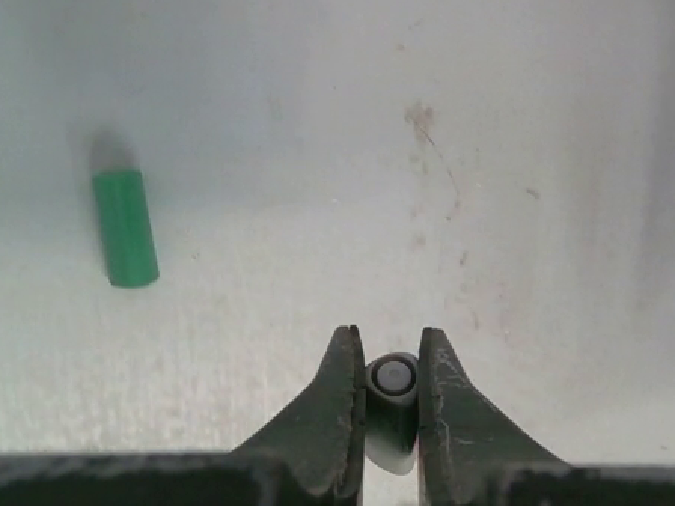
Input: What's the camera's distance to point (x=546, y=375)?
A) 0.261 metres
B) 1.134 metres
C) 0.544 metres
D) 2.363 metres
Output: A
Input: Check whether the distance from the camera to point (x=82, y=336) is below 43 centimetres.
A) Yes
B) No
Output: A
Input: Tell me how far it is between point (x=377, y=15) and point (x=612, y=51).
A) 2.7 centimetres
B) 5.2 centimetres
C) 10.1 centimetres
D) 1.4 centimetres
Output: C
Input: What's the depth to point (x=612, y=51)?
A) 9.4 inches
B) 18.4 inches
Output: A
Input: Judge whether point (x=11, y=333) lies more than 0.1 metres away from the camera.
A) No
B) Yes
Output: B
